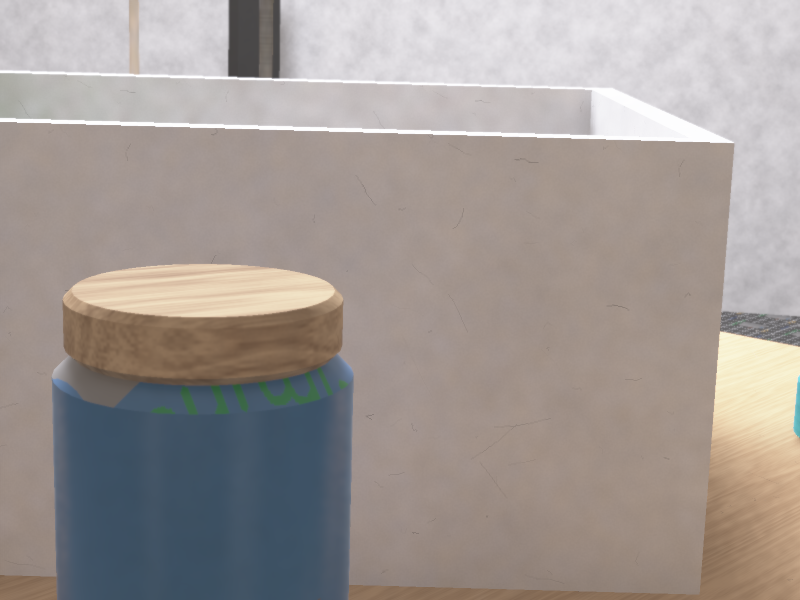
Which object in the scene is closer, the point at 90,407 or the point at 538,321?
the point at 90,407

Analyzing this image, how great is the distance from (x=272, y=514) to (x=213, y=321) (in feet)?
0.148

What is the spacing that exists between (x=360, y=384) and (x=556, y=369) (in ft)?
0.235

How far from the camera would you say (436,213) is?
19.91 inches

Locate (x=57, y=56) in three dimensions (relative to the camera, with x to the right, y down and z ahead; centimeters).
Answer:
(-100.3, -71.3, 416.3)

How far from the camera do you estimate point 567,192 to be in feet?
1.653

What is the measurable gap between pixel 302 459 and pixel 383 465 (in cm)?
21.4

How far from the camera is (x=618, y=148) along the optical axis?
501 mm

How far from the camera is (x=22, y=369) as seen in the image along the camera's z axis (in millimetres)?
518

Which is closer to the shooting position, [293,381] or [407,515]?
[293,381]

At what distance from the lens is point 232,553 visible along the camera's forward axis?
0.309m

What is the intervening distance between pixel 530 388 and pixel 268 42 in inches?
21.00

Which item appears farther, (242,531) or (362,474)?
(362,474)

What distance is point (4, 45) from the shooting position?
4187 millimetres

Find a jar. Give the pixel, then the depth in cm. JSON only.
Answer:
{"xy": [202, 437], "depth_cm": 30.2}

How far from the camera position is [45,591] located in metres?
0.522

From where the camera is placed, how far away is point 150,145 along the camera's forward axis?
50.1cm

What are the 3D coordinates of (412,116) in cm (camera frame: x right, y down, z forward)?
(0.7, -10.1, 78.4)
